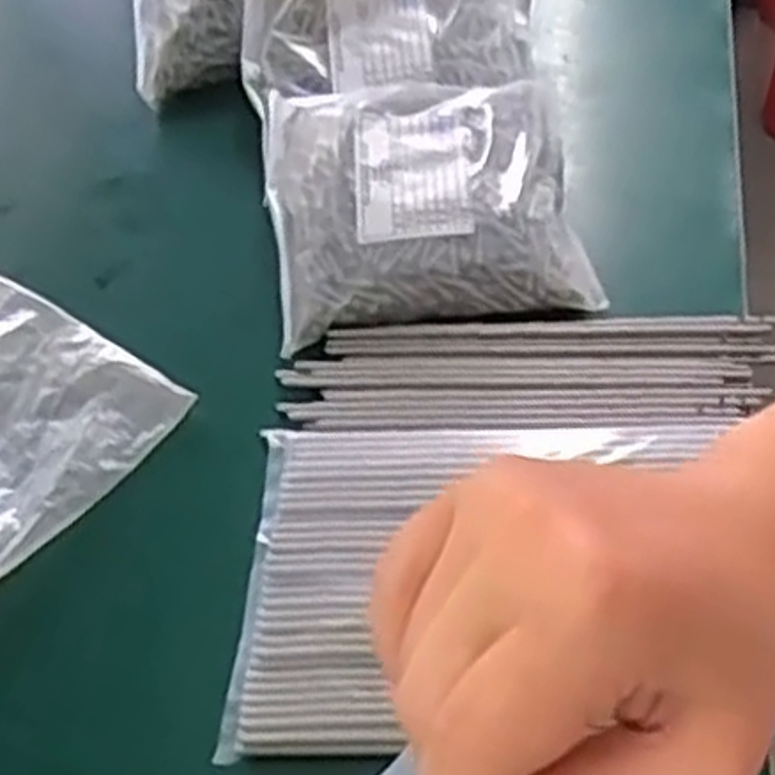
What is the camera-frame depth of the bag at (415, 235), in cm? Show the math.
Edge pixels: (279, 300), (607, 300)
Physical size across the view ≈ 20.5 cm
Size in the image = 607 - 279 = 328 px
Focal length ≈ 1150 px
Depth = focal length * physical size / size in the image = 1150 * 20.5 / 328 = 71.9 cm
